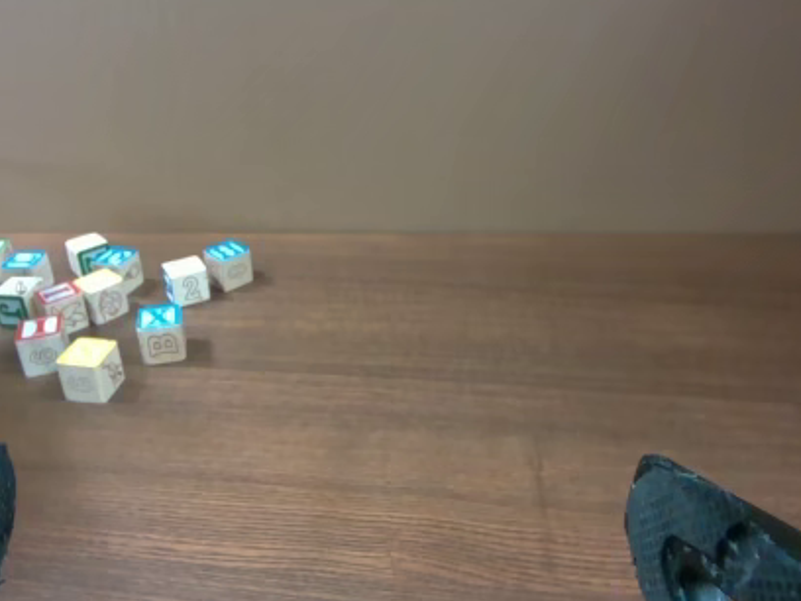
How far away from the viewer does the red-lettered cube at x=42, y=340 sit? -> roughly 432 mm
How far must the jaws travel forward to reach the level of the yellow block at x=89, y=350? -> roughly 274 mm
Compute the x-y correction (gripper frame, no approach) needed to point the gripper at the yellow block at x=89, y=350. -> 152 mm left; 157 mm down
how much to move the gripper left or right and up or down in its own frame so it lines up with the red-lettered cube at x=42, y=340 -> 192 mm left; 164 mm down
